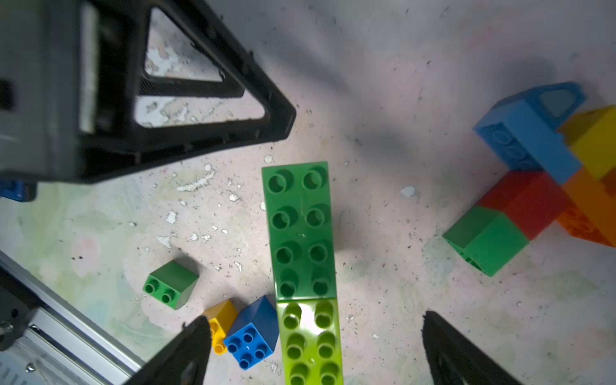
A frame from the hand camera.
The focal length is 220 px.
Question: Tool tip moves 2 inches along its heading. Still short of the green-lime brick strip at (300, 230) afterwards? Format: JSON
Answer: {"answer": false}

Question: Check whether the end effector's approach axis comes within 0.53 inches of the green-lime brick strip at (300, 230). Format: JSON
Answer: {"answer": false}

